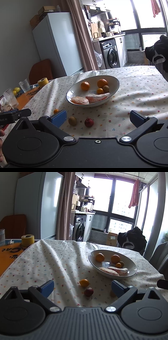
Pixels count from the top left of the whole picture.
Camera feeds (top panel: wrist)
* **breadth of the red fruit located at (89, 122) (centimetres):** 2.6
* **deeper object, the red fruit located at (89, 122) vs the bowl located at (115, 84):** bowl
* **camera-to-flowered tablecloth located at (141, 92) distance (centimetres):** 32.9
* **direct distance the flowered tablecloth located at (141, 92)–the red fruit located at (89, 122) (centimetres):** 20.9
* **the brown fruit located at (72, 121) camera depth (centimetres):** 26.7
